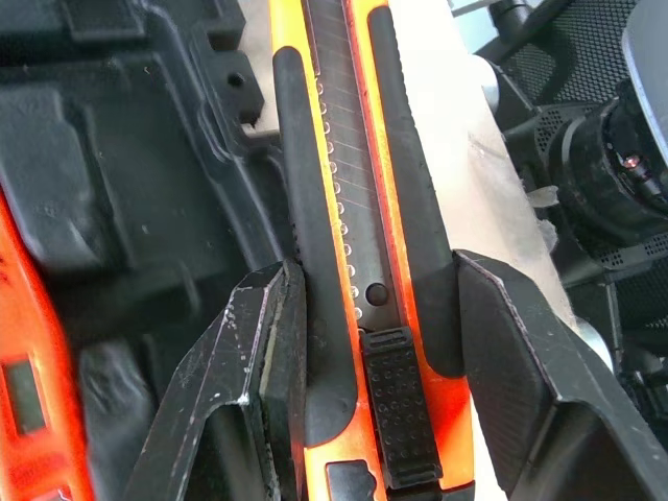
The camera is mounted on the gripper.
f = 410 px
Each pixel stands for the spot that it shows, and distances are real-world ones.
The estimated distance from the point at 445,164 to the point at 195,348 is 124 millimeters.
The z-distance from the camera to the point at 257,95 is 116 millimeters.
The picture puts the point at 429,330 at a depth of 93 millimeters.
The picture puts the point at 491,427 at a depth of 76 millimeters.
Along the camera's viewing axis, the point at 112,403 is 94 millimeters out.
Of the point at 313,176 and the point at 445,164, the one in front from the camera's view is the point at 313,176.
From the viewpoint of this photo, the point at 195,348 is 65 millimeters away.
